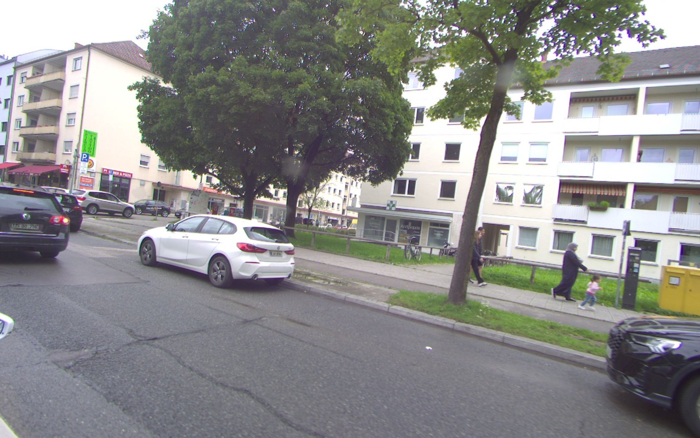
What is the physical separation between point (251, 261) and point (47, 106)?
4554 cm

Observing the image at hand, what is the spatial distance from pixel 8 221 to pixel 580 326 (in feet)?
36.1

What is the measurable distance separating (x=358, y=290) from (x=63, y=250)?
6018 mm

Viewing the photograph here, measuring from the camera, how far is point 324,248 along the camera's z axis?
16540 mm

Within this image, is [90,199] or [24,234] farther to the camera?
[90,199]

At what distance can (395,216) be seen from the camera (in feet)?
101

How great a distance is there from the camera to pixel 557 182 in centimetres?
2487

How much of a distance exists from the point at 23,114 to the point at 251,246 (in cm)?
5302

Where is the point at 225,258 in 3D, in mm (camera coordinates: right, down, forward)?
(-2585, 594, 7406)

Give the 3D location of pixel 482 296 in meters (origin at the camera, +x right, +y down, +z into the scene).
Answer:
(3.50, 1.74, 9.66)

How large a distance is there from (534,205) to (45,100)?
50737 mm

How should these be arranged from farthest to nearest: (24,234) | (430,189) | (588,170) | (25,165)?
(25,165), (430,189), (588,170), (24,234)

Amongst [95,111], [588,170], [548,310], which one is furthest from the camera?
[95,111]

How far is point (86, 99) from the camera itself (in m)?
35.1

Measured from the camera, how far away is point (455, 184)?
32212mm

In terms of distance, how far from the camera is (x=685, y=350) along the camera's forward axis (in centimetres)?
355

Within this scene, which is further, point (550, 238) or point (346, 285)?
point (550, 238)

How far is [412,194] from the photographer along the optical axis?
30.2 m

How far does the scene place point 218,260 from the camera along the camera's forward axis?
740 cm

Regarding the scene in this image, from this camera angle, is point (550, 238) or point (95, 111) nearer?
point (550, 238)

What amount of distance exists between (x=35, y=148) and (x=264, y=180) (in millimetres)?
30945

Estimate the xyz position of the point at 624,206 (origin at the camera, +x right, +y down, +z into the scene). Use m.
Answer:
(17.71, -1.39, 23.37)

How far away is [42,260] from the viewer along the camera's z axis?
7.43 meters
